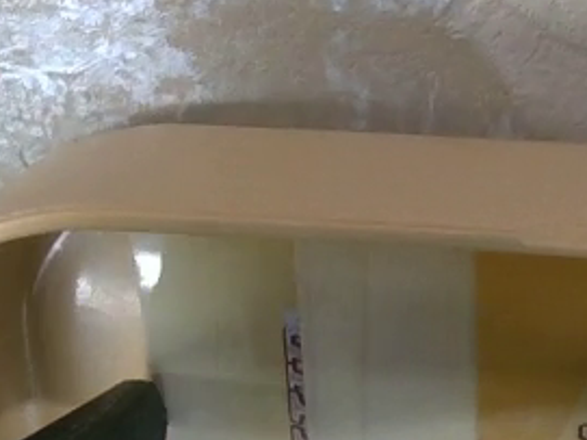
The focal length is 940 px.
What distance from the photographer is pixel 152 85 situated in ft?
0.467

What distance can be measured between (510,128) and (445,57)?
14 millimetres

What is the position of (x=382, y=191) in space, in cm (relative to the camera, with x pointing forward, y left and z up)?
(11.0, -1.1, 0.3)

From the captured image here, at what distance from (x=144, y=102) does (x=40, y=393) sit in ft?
0.166

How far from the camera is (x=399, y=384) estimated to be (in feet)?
0.470

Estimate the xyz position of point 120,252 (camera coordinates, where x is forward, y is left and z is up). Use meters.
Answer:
(0.148, 0.026, -0.005)

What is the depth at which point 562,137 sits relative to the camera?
138mm

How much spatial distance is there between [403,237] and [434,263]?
0.036 metres

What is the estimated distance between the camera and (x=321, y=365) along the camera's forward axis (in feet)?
0.471

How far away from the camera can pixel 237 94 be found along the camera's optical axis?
0.464ft

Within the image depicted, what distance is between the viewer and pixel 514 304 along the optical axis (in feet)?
0.448

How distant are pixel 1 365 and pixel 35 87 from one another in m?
0.042

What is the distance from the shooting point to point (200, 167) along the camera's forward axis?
120 millimetres

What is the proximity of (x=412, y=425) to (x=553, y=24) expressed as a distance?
0.064 m

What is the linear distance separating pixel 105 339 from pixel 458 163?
66 mm

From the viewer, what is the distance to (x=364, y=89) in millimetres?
139

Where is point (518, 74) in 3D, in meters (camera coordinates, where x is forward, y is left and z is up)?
(0.135, -0.033, 0.021)

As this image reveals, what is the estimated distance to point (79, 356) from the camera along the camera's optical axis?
156 millimetres
